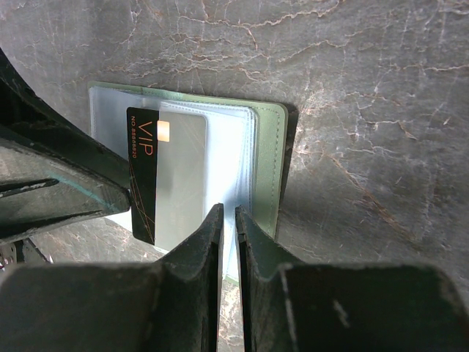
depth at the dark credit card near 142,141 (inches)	6
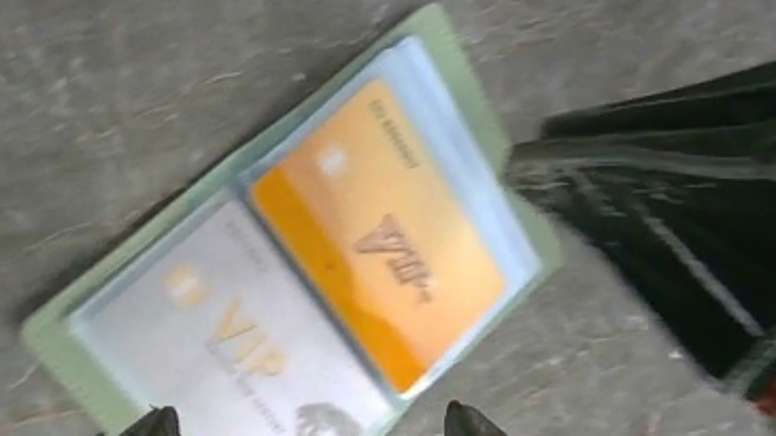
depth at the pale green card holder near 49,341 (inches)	9
